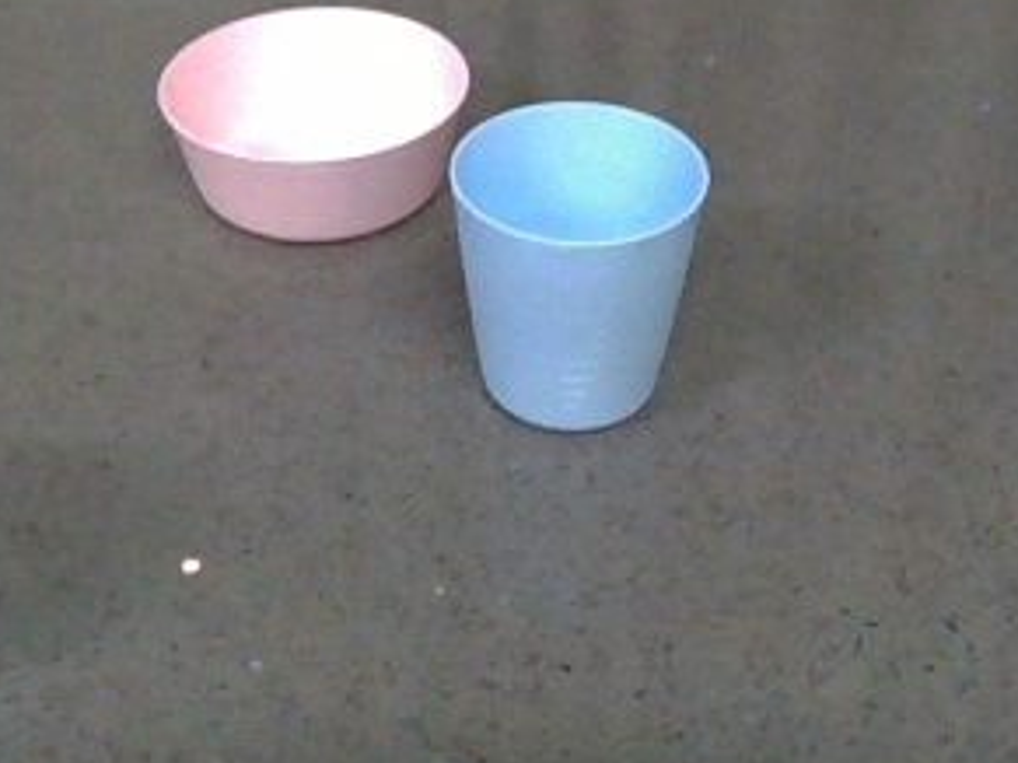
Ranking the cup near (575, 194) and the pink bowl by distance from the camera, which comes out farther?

The pink bowl

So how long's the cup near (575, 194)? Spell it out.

Ten centimetres

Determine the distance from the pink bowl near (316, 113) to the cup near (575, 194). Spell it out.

Eighteen centimetres

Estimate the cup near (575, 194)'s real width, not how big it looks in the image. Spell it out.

Seven centimetres

